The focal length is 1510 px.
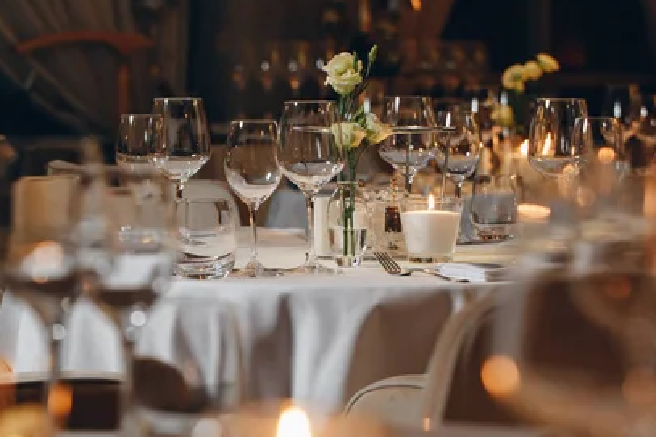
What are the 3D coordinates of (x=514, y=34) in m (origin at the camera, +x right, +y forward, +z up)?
(1.09, 8.85, 1.07)

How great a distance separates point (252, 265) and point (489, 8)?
6.50 metres

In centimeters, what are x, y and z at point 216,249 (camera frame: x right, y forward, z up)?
(-18, 247, -5)

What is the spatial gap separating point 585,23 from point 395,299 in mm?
6885

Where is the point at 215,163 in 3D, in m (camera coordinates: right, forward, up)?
(-0.42, 5.64, 0.21)

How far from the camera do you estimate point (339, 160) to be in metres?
2.62

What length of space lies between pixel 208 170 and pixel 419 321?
10.8 ft

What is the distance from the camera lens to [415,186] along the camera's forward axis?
3.75 metres

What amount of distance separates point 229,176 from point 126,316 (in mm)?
1648

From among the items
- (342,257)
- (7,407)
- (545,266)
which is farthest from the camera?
(342,257)

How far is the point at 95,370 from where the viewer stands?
98.4 inches

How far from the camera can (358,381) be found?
2.47 metres

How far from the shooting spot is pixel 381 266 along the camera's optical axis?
2672mm

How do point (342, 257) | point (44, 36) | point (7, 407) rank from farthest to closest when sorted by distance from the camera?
point (44, 36), point (342, 257), point (7, 407)

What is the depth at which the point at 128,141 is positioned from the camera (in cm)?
292

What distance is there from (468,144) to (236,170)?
22.7 inches

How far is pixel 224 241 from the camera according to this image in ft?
8.10

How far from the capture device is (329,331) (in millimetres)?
2404

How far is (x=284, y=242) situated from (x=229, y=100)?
475 cm

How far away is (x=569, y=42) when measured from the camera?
8.94m

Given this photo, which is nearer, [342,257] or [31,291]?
[31,291]

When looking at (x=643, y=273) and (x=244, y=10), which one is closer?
(x=643, y=273)
